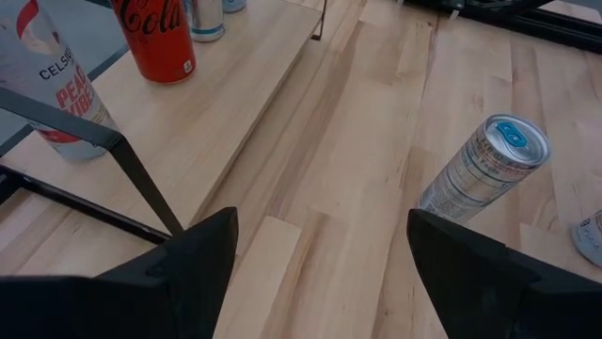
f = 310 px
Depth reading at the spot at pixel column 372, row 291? 29.8 centimeters
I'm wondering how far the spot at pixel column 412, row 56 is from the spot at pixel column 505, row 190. 33.4 centimeters
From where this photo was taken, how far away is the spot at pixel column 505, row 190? 25.2 centimeters
